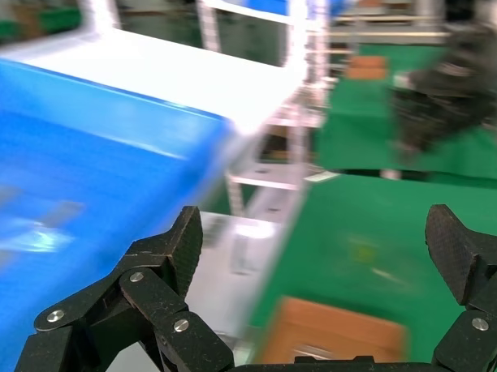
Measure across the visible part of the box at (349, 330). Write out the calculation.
Physical span ≈ 20.4 cm
Opposite edges: (270, 330), (406, 330)
Span in pixels = 406 - 270 = 136 px
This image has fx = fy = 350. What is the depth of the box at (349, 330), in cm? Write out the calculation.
Distance = focal length * physical span / span in pixels = 350 * 20.4 / 136 = 52.5 cm
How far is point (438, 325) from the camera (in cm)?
54.7
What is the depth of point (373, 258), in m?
0.673
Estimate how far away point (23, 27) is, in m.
3.548
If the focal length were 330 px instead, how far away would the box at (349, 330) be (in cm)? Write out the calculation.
Distance = focal length * physical span / span in pixels = 330 * 20.4 / 136 = 49.5 cm
